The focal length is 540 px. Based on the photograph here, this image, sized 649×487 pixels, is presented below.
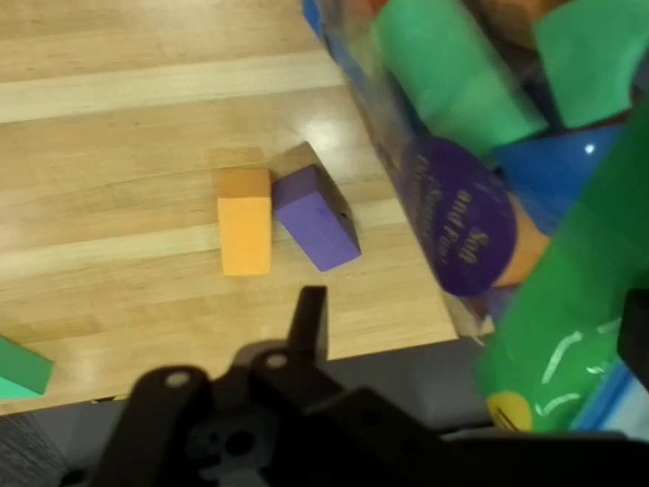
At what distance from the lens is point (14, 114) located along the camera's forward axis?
1.236 ft

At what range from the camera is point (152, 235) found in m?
0.44

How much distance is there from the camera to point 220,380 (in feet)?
0.38

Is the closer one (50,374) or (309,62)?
(309,62)

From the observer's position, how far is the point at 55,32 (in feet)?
1.14

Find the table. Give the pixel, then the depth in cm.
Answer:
(92, 175), 40.7 cm

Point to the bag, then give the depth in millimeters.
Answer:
(605,256), 151 millimeters

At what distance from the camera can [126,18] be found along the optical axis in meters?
0.35

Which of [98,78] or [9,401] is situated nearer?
[98,78]

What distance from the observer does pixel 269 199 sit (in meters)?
0.40

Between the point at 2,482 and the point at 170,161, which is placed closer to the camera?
the point at 170,161

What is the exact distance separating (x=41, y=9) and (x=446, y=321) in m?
0.42

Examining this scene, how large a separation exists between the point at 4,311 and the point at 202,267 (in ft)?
0.54

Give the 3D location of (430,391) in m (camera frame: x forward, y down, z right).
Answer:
(2.297, 0.642, 0.461)

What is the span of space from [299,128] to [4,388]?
33.9cm

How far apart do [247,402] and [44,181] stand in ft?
1.17

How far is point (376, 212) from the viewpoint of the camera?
45.4 cm

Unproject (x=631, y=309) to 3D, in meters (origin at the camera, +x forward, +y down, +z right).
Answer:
(0.145, 0.019, 0.087)

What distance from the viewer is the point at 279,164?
1.384ft
